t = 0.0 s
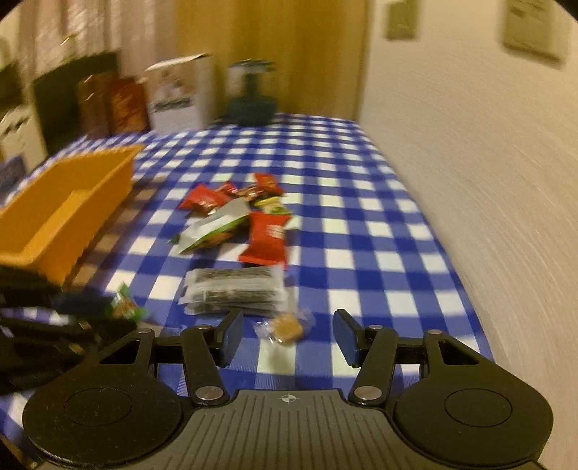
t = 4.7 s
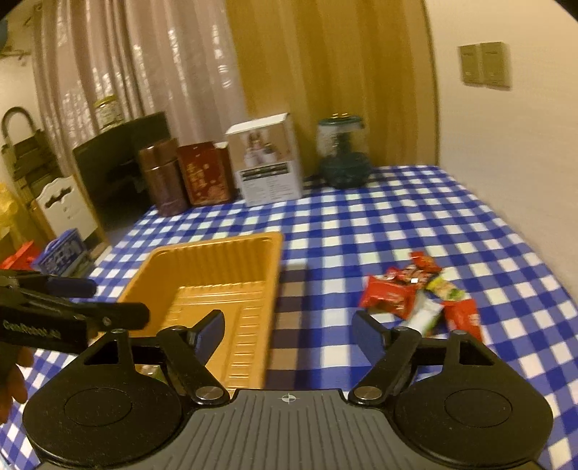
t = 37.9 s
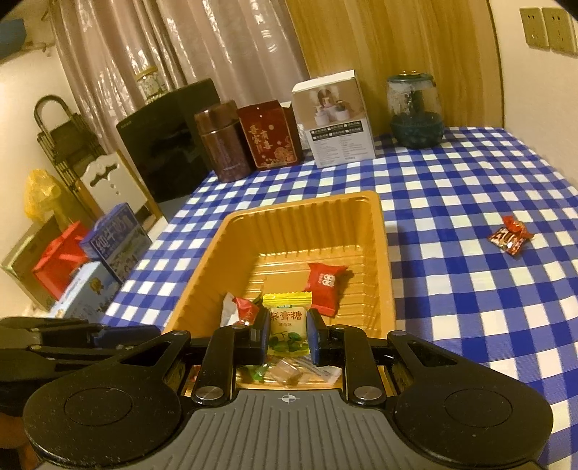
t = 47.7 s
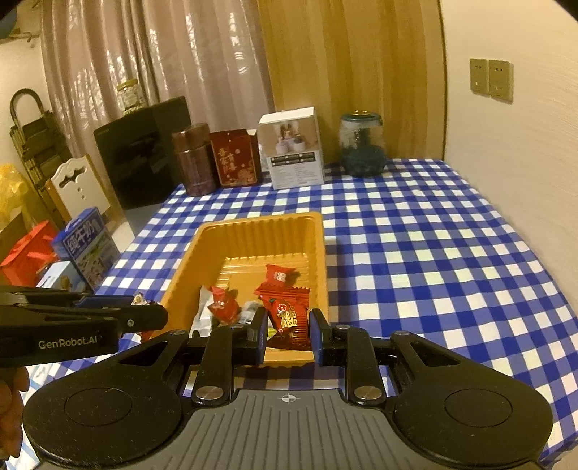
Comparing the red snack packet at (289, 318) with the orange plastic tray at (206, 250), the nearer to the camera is the red snack packet.
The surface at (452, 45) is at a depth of 46.5 centimeters.
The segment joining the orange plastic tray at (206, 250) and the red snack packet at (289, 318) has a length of 33.6 centimeters.
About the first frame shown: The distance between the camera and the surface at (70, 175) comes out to 36.1 centimeters.
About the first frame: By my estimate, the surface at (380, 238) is 30.5 centimeters from the camera.
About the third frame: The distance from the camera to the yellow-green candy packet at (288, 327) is 13.8 centimeters.
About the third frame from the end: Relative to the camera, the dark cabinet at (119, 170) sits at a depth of 79.3 centimeters.
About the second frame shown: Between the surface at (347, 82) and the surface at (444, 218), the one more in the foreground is the surface at (444, 218).
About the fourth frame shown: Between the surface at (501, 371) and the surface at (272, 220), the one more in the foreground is the surface at (501, 371).
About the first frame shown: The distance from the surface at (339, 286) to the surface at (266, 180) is 19.1 centimeters.
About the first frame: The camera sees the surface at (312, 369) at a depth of 18.6 centimeters.
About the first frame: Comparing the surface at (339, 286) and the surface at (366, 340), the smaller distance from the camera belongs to the surface at (366, 340).
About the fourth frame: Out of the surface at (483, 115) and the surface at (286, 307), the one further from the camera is the surface at (483, 115).
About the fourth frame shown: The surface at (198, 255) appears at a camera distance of 41.8 centimeters.
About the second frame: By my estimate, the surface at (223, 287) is 39.5 centimeters from the camera.
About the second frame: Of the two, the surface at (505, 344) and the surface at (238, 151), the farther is the surface at (238, 151).
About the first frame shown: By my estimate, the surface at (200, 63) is 49.6 centimeters from the camera.
